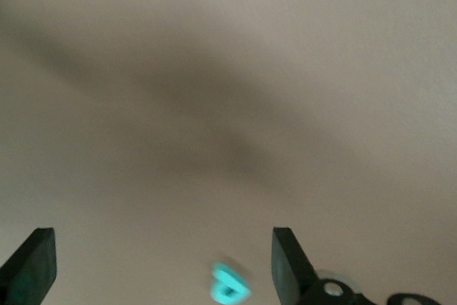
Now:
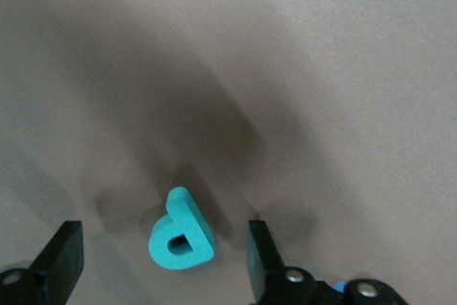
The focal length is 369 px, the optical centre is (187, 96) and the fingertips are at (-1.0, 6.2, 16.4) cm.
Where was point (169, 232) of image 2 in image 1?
[220, 286]
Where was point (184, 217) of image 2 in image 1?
[225, 278]
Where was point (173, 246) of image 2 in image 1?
[224, 292]
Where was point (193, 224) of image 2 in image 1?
[231, 280]
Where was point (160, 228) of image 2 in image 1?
[214, 285]
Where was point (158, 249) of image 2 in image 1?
[216, 294]
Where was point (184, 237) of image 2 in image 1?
[230, 288]
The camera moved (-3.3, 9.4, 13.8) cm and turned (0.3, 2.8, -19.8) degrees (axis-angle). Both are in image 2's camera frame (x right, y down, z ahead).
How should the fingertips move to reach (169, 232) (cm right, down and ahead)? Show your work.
Same point in image 1: (220, 286)
Lens distortion: small
With the camera's turn undone = (220, 286) rotated by (-0.3, -2.8, 19.8) degrees = (135, 286)
Shift in y = 286 - 232 = 54 px
Pixels from centre = 286 - 96 = 190 px
Depth = (focal length * move down - pixels from centre * move ahead) / shift = (369 * 9.4 - 190 * 13.8) / 54 = (3468.6 - 2622) / 54 = 846.6 / 54 = 15.7 cm
Right of the camera = (x - centre x) * depth / focal length = (169 - 187) * 15.7 / 369 = -0.8 cm
Down from the camera = (y - centre y) * depth / focal length = (232 - 96) * 15.7 / 369 = 5.8 cm
Offset = (right, down, depth) - fingertips = (-0.8, 5.8, 15.7) - (-1.0, 6.2, 16.4) = (0.2, -0.4, -0.7) cm
Is that point where the fingertips would close? yes
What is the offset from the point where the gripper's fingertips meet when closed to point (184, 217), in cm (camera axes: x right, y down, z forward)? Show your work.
Same point in image 1: (225, 278)
Lens distortion: small
With the camera's turn undone = (225, 278) rotated by (-0.3, -2.8, 19.8) degrees = (143, 279)
Shift in y = 279 - 217 = 62 px
Pixels from centre = 279 - 96 = 183 px
Depth = (focal length * move down - pixels from centre * move ahead) / shift = (369 * 9.4 - 183 * 13.8) / 62 = (3468.6 - 2525.4) / 62 = 943.2 / 62 = 15.2 cm
Right of the camera = (x - centre x) * depth / focal length = (184 - 187) * 15.2 / 369 = -0.1 cm
Down from the camera = (y - centre y) * depth / focal length = (217 - 96) * 15.2 / 369 = 5.0 cm
Offset = (right, down, depth) - fingertips = (-0.1, 5.0, 15.2) - (-1.0, 6.2, 16.4) = (0.9, -1.2, -1.2) cm
Is that point where the fingertips would close? maybe
